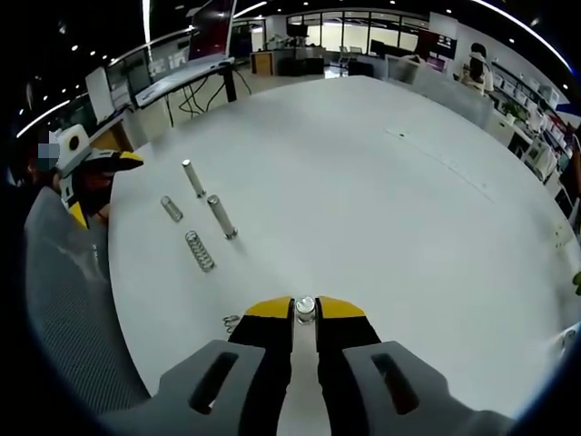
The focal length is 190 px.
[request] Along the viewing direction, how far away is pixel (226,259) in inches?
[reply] ~7.5 inches
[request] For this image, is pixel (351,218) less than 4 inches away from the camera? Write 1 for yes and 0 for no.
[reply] 0
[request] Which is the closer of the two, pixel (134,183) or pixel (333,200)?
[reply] Pixel (333,200)
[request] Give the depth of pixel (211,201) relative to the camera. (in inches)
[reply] ~6.5 inches
